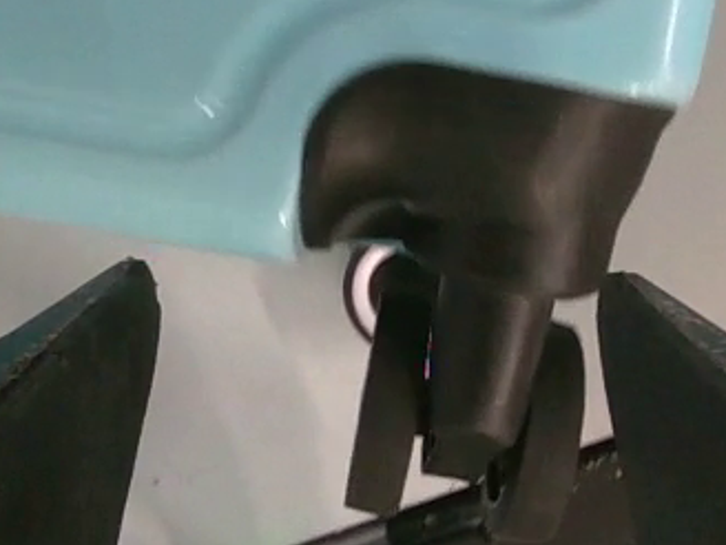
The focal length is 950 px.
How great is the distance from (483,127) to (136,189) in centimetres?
6.8

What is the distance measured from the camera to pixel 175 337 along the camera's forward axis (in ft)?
1.42

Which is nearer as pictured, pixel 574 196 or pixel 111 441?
pixel 111 441

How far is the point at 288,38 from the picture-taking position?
0.18 meters

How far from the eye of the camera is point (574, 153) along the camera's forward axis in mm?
176

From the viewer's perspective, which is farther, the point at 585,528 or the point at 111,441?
the point at 585,528

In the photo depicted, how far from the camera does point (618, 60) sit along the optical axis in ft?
0.55

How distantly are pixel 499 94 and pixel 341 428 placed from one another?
281 millimetres

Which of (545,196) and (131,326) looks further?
(545,196)

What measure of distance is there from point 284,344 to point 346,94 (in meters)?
0.26

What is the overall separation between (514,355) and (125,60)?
0.321 ft

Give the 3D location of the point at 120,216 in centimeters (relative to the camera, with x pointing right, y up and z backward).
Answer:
(-4.7, 1.1, -18.5)

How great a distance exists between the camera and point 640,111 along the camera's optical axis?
6.93 inches

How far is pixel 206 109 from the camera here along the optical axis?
0.18 metres

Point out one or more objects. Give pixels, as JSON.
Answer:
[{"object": "black wheel", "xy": [390, 406]}]

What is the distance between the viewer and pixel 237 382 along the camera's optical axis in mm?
435

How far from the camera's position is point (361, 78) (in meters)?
0.18

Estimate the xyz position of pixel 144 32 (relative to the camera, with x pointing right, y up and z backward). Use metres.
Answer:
(-0.042, 0.046, -0.179)
